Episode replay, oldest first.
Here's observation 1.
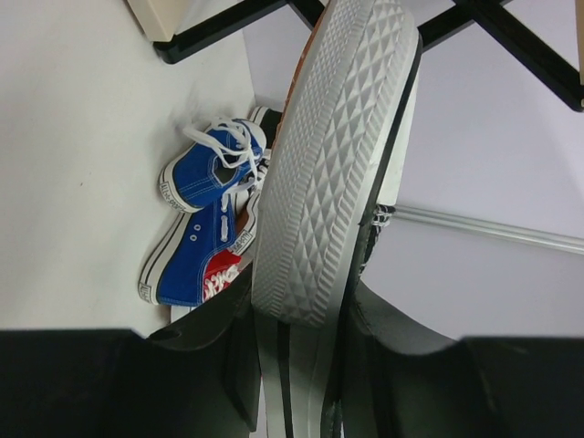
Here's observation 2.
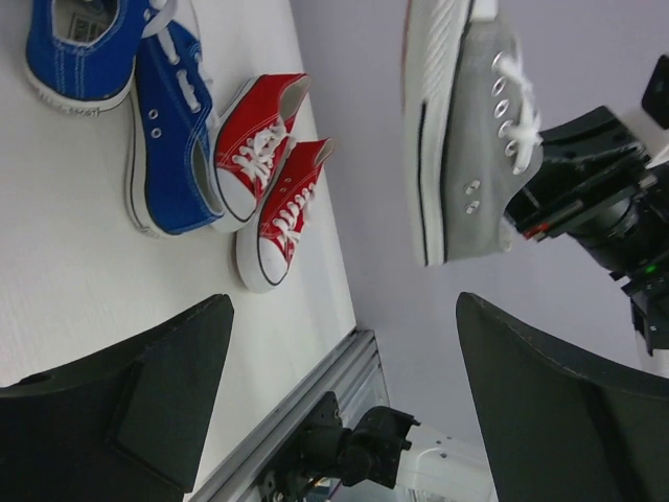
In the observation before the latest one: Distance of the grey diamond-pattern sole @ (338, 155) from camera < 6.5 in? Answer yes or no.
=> yes
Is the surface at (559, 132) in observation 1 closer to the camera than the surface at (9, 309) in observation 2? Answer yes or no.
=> no
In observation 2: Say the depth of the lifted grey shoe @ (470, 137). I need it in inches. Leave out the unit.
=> 9.3
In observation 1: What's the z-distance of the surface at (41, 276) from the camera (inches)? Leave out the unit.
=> 11.3
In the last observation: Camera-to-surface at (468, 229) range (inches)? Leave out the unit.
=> 11.3
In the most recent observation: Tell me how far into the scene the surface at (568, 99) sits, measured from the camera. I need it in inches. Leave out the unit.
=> 23.7
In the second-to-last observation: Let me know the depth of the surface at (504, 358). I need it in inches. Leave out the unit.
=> 1.3
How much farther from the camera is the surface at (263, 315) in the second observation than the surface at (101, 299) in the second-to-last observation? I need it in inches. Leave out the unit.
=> 6.1
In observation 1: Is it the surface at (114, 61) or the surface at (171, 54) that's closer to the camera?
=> surface at (114, 61)
